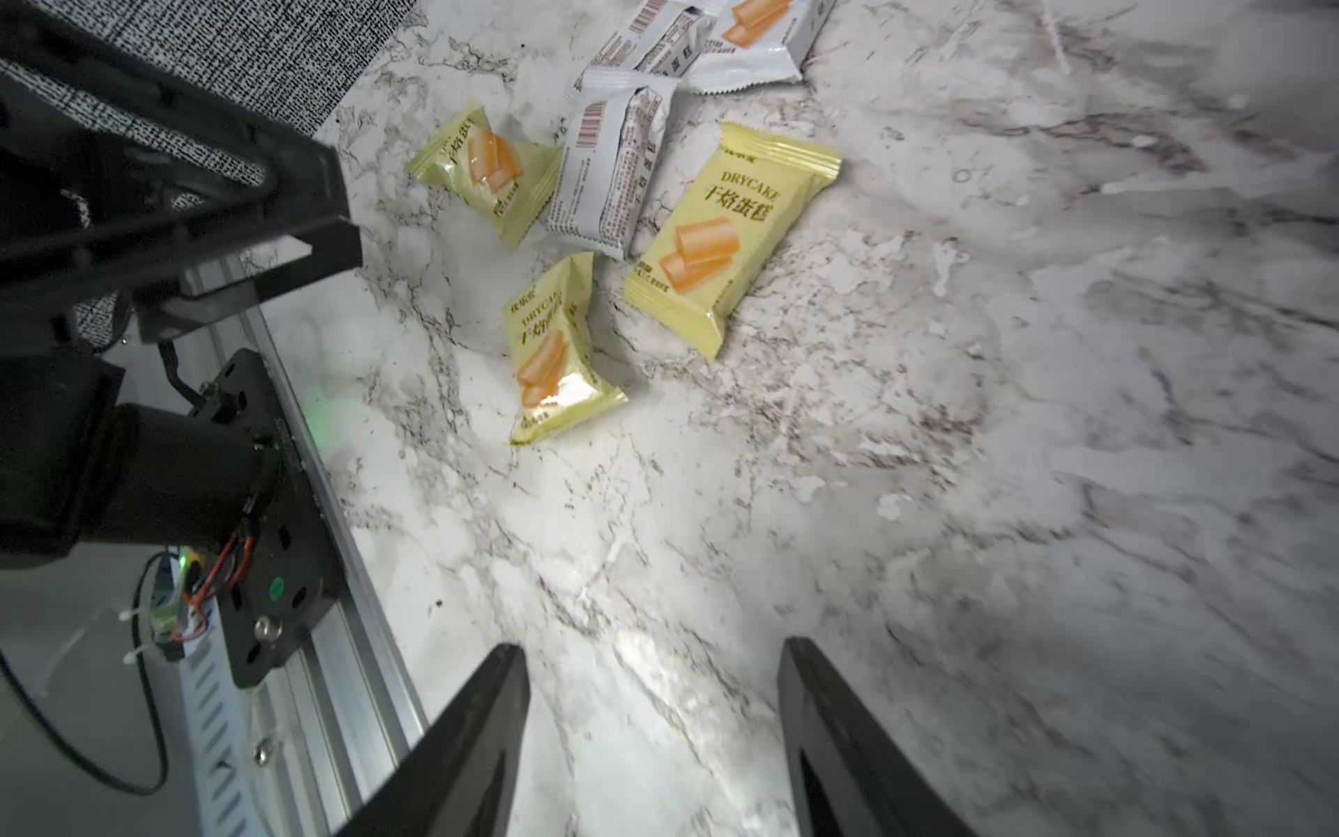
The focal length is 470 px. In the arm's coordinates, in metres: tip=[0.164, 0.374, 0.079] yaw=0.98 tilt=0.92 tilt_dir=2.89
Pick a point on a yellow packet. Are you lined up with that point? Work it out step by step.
Yellow packet: at (764, 176)
Where the gripper would land if lowered vertically: (737, 649)
Error right in the image ≈ 0.025 m
Error up in the image ≈ 0.162 m
Image right, in the arm's axes = (cos(yaw), sin(yaw)) = (cos(0.98), sin(0.98)) = (0.557, 0.830)
Image up, in the arm's axes = (-sin(yaw), cos(yaw)) = (-0.830, 0.557)
Move = error right · image right + error up · image up = 0.025 · (0.557, 0.830) + 0.162 · (-0.830, 0.557) = (-0.121, 0.111) m
New position = tip + move = (0.164, 0.374) + (-0.121, 0.111) = (0.043, 0.485) m
Distance to move = √((-0.121)² + 0.111²) = 0.164 m
Lined up (within 0.02 m)? 0.164 ≥ 0.02, so no
